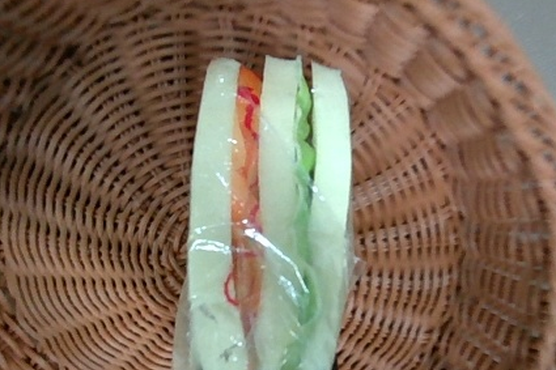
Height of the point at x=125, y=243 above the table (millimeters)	16
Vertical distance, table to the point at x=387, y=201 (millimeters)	20
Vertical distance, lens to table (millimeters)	234
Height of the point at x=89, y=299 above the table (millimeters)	17
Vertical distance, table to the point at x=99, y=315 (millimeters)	17
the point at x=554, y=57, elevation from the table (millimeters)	0
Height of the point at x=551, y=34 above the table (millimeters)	0
